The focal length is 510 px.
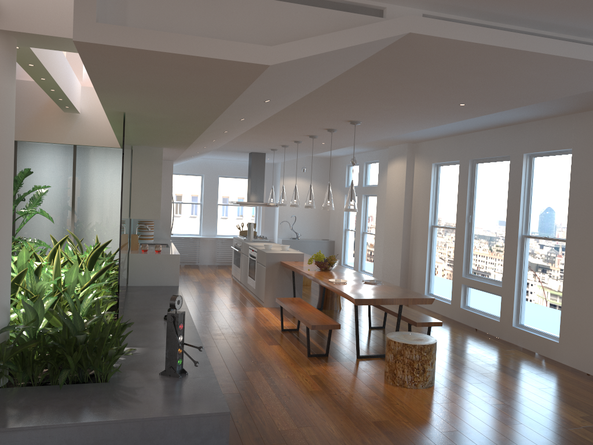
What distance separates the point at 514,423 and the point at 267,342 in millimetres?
2775

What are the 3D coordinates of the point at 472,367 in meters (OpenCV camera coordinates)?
(1.82, 1.49, 5.31)

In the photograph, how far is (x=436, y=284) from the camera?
8.15 m

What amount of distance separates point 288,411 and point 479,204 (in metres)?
4.49

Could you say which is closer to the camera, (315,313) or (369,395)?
(369,395)

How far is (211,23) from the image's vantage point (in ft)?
8.22

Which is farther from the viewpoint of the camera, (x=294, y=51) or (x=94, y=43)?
(x=294, y=51)

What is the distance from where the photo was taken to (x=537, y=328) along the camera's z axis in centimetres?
606

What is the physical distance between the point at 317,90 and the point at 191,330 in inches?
96.9

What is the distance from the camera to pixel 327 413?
396 cm

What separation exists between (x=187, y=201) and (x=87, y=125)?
5110 millimetres

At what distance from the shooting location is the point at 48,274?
437cm

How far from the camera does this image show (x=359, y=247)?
1084 cm

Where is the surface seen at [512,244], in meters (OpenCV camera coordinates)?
(2.69, 0.27, 6.39)

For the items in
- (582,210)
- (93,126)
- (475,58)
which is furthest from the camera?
(93,126)

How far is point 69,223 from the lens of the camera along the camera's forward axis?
7326mm

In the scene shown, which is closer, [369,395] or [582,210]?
[369,395]

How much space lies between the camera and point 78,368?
11.3 ft

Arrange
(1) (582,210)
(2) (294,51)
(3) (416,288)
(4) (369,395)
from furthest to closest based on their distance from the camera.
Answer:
(3) (416,288), (1) (582,210), (4) (369,395), (2) (294,51)

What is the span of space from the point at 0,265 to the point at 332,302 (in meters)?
5.24

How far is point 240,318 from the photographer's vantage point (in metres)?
6.98

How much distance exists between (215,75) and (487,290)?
17.5 feet

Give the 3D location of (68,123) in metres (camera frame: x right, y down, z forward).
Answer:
(-3.18, -1.39, 7.17)
